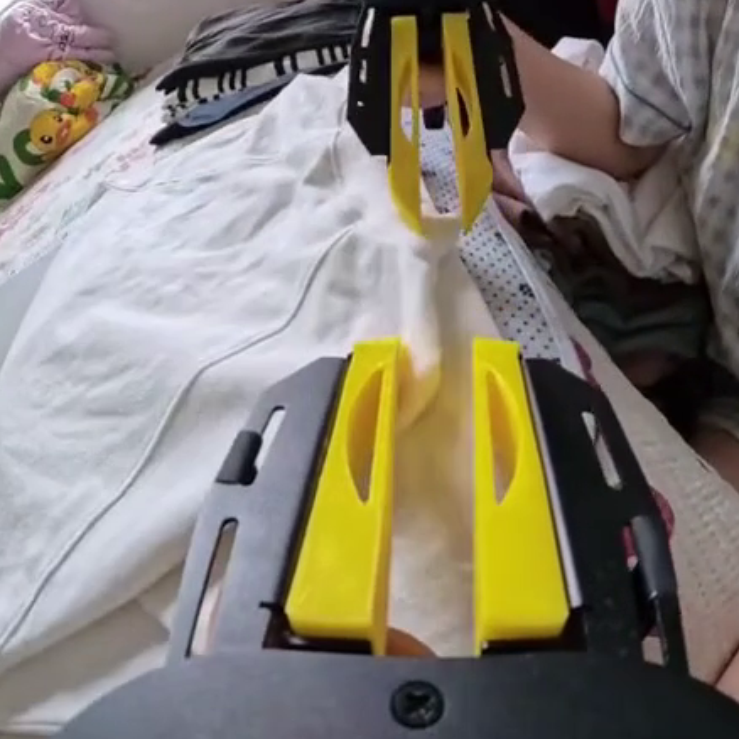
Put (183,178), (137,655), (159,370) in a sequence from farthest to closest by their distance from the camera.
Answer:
1. (183,178)
2. (159,370)
3. (137,655)

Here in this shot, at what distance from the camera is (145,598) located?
219mm

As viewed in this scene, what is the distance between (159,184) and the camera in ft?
1.664

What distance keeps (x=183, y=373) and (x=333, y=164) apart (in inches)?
8.33

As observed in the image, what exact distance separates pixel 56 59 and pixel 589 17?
1958mm

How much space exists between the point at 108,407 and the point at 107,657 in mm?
149

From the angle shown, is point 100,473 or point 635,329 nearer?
point 100,473

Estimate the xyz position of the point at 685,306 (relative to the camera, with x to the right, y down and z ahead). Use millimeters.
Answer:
(417, -79, 534)

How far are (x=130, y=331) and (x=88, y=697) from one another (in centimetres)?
23.7

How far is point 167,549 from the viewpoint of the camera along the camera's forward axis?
0.214 m

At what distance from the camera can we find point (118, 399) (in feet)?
0.927

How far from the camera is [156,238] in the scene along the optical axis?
409mm

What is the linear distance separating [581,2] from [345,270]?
156.3 centimetres

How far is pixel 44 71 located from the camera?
1.305 meters

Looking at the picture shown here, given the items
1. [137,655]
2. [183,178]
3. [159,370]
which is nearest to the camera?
[137,655]

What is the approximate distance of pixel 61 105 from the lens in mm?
1346

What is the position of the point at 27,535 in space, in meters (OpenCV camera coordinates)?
(-0.218, 0.107, 0.252)

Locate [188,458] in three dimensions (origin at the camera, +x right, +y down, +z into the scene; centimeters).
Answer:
(-9.5, 4.7, 23.9)

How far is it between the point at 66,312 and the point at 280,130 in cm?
26.7

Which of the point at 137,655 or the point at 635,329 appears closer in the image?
the point at 137,655

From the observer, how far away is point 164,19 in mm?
1678

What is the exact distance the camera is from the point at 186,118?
73.9 centimetres

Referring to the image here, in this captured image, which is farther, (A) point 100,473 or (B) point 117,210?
(B) point 117,210
